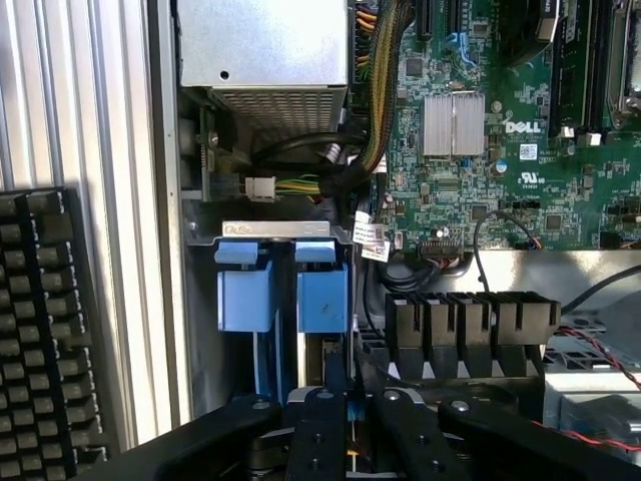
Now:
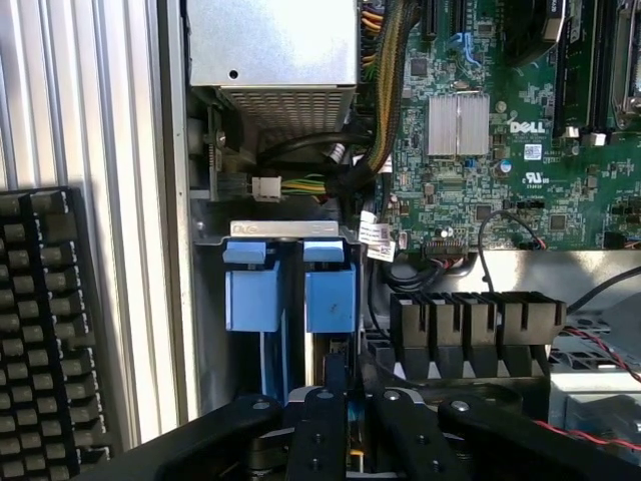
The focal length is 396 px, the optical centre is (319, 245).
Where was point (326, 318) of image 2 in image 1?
[318, 318]
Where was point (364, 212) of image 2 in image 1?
[358, 213]
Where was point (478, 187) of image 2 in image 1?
[473, 187]
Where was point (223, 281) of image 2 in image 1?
[215, 281]
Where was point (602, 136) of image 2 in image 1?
[597, 136]
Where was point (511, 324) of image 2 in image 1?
[505, 324]
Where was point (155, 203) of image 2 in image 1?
[151, 204]
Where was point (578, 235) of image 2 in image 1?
[574, 235]
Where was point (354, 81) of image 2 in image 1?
[345, 81]
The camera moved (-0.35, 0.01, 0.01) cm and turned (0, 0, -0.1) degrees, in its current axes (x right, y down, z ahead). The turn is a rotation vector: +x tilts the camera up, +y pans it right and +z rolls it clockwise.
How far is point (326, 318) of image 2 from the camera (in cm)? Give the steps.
In image 1: (318, 318)
Lens distortion: small
With the camera's turn undone = (318, 318) rotated by (0, 0, 0.1) degrees = (318, 318)
Shift in x = 318 - 326 = -8 px, too small to triangulate
Depth by eye ≈ 16.9 cm
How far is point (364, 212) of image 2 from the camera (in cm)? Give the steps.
In image 1: (358, 213)
Lens distortion: small
With the camera's turn undone = (358, 213) rotated by (0, 0, 0.1) degrees = (358, 213)
Shift in x = 358 - 364 = -6 px, too small to triangulate
Depth by eye ≈ 24.4 cm
